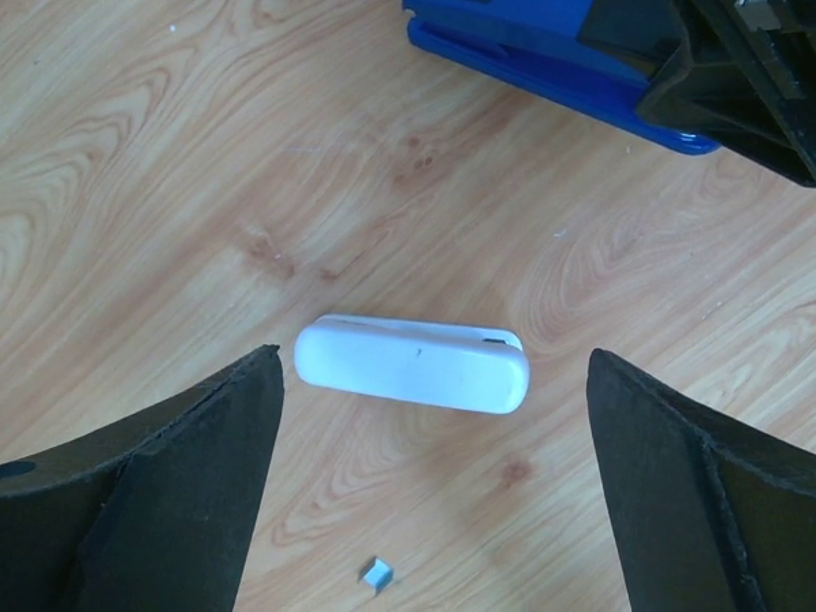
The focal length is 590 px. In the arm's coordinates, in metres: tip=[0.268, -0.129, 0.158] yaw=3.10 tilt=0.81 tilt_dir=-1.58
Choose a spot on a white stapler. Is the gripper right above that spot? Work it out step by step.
White stapler: pixel (412, 364)
Going straight down, the gripper lands at: (441, 298)
Error right in the picture ≈ -0.012 m
Error up in the picture ≈ -0.024 m
Picture right, in the arm's axes = (cos(yaw), sin(yaw)) = (cos(3.10), sin(3.10)) = (-0.999, 0.042)
Picture up, in the arm's axes = (-sin(yaw), cos(yaw)) = (-0.042, -0.999)
Move = error right · picture right + error up · picture up = -0.012 · (-0.999, 0.042) + (-0.024) · (-0.042, -0.999) = (0.013, 0.023) m
Target = tip + move = (0.268, -0.129) + (0.013, 0.023) = (0.281, -0.106) m
Distance to move = √(0.013² + 0.023²) = 0.026 m
Lined up (within 0.02 m)? 0.026 ≥ 0.02, so no
